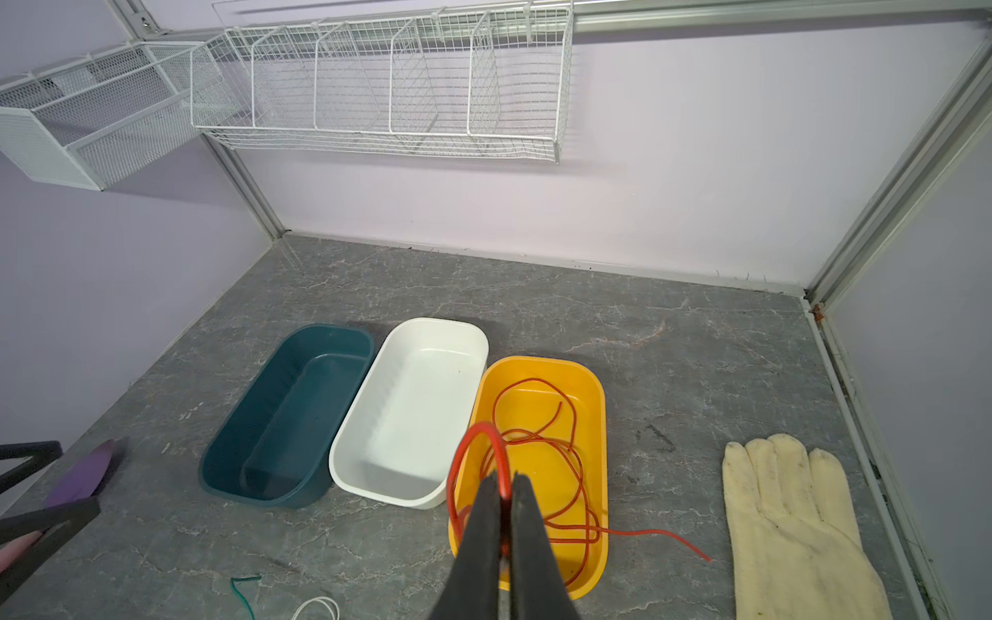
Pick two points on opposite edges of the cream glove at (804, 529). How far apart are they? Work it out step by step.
Actual size ≈ 13.7 cm
Edge pixels: (730, 537), (857, 524)
Size in pixels = sqrt((857 - 730)^2 + (537 - 524)^2) = 128 px
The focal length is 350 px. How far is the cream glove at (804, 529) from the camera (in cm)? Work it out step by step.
Distance from the camera = focal length * actual size / size in pixels = 350 * 13.7 / 128 = 37.5 cm
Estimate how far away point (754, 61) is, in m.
0.437
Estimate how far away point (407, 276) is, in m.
0.724
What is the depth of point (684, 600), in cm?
35.9
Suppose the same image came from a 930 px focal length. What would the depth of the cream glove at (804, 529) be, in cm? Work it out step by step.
Distance from the camera = focal length * actual size / size in pixels = 930 * 13.7 / 128 = 99.5 cm
